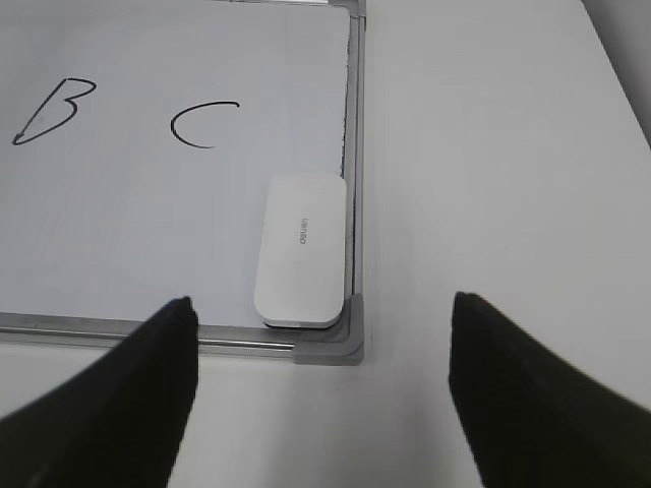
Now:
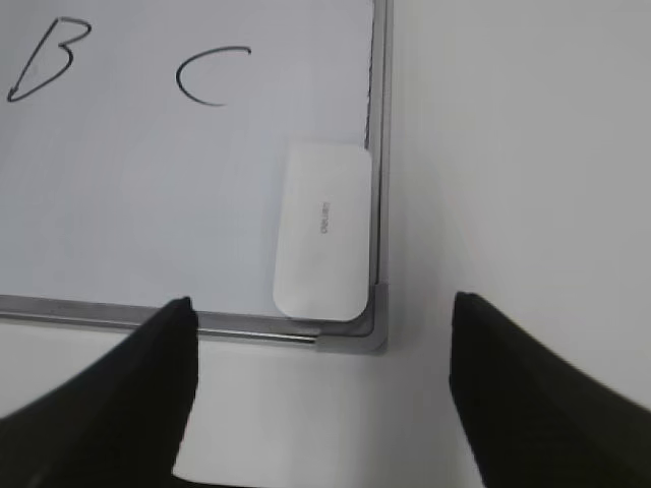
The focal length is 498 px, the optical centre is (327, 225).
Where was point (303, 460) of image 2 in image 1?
[281, 465]
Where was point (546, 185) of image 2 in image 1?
[506, 213]
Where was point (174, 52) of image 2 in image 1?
[169, 106]
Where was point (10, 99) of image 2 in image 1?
[15, 142]
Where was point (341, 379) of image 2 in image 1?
[319, 386]
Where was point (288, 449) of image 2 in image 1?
[266, 455]
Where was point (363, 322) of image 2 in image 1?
[339, 331]
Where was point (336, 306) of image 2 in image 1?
[313, 309]
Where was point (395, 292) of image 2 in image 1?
[370, 305]
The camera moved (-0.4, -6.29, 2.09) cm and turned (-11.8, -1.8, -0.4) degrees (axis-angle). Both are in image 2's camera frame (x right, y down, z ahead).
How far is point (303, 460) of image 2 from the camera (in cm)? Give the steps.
In image 1: (281, 465)
Lens distortion: small
Corrected for the turn = (281, 465) rotated by (11.8, 1.8, 0.4) degrees = (298, 348)
Parallax in y = 348 - 460 = -112 px
Pixels from centre = 348 - 225 = 123 px
Depth = (focal length * move down - pixels from centre * move ahead) / parallax = (498 * (-6.29) - 123 * 2.09) / (-112) = (-3132.42 - 257.07) / (-112) = -3389.49 / (-112) = 30.3 cm
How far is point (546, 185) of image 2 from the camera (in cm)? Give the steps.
In image 1: (506, 213)
Lens distortion: small
Corrected for the turn = (506, 213) rotated by (11.8, 1.8, 0.4) degrees = (529, 109)
Parallax in y = 109 - 185 = -76 px
Pixels from centre = 109 - 225 = -116 px
Depth = (focal length * move down - pixels from centre * move ahead) / parallax = (498 * (-6.29) - (-116) * 2.09) / (-76) = (-3132.42 - (-242.44)) / (-76) = -2889.98 / (-76) = 38.0 cm
